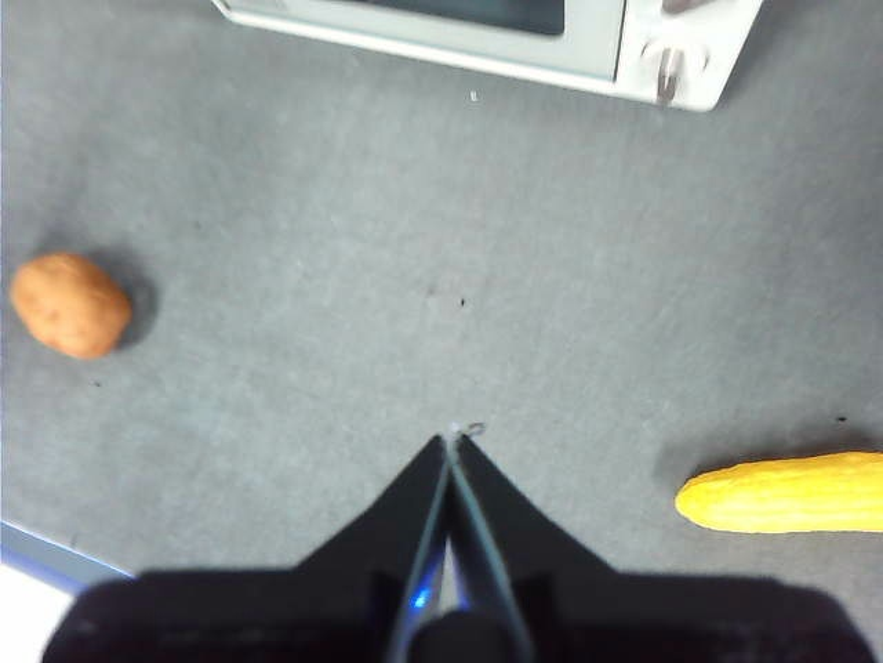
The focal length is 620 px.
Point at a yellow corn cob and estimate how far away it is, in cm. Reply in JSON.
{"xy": [787, 492], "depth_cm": 34.6}
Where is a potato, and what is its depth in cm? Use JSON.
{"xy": [69, 305], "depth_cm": 42.4}
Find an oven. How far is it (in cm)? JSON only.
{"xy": [552, 33], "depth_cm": 37.9}
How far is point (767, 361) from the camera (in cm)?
39.6
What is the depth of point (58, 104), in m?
0.513
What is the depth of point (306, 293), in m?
0.454
